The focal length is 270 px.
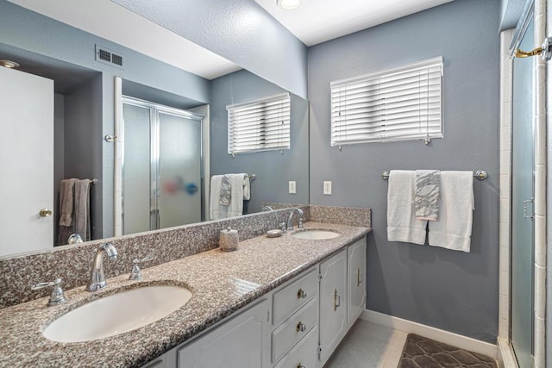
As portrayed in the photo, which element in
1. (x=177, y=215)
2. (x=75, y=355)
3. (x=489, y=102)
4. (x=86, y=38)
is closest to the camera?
(x=75, y=355)

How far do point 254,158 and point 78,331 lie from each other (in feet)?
4.58

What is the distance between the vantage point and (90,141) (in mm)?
1049

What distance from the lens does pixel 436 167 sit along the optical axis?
1921 mm

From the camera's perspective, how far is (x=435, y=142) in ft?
6.32

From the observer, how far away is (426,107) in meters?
1.94

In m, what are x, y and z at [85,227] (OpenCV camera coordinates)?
(-0.73, 0.17, 1.04)

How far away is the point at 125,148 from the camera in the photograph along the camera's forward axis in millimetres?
1188

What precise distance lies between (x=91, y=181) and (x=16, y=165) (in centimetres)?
22

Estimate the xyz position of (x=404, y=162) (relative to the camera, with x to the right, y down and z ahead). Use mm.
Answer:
(970, -163, 2045)

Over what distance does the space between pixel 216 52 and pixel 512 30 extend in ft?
5.93

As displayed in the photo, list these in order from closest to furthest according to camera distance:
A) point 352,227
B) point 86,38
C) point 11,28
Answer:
1. point 11,28
2. point 86,38
3. point 352,227

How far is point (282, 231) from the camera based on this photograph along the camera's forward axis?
203cm

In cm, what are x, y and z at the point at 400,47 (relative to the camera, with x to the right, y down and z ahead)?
(95, -104, 205)

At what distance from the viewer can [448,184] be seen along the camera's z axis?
5.96ft

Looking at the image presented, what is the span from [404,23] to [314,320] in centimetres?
217

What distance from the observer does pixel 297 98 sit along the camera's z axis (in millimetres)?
2383

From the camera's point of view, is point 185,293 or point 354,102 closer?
point 185,293

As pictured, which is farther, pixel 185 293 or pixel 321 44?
pixel 321 44

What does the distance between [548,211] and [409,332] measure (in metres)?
1.52

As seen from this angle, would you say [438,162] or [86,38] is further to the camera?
[438,162]

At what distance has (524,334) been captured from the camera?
53.7 inches

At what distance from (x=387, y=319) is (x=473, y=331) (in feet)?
1.81
